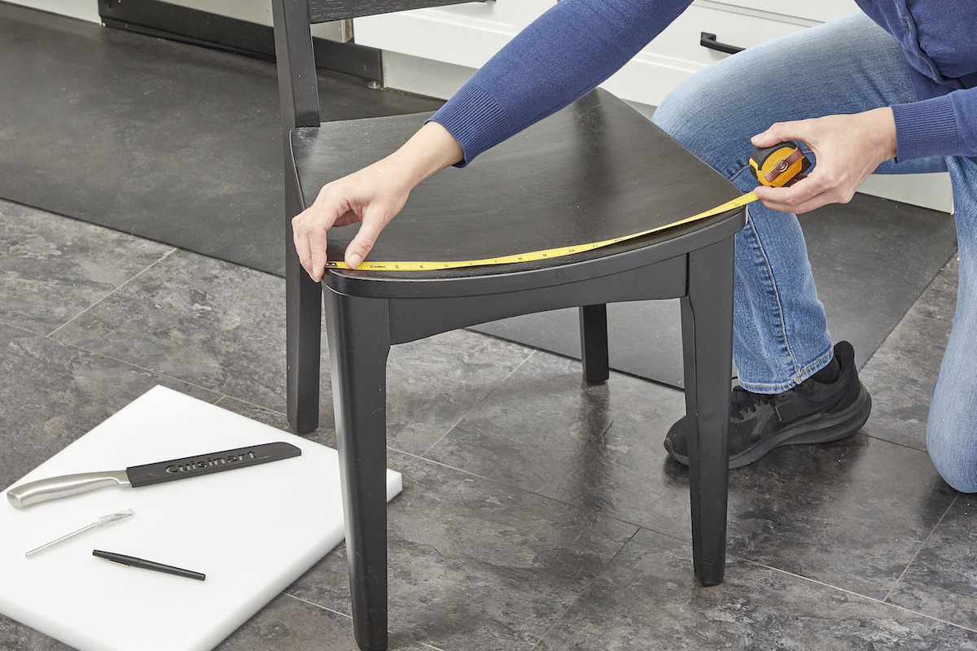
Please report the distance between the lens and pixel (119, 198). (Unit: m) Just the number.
2.61
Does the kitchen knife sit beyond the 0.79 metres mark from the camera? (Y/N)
Y.
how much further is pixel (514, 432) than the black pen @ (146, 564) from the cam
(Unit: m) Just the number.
0.27
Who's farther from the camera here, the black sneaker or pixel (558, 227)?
black sneaker
